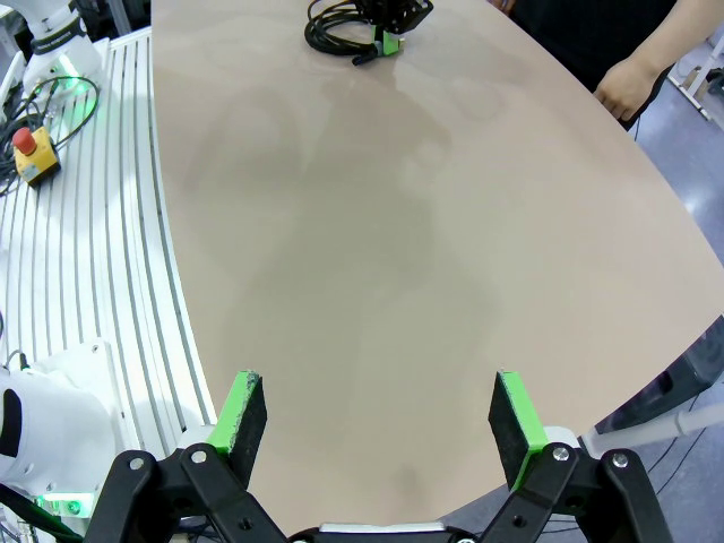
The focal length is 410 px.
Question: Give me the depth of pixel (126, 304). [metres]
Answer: approx. 0.478 metres

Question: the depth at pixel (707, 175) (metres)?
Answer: approx. 1.768 metres

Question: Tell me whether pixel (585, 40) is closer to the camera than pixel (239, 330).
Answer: no

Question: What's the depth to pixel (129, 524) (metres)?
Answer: approx. 0.067 metres

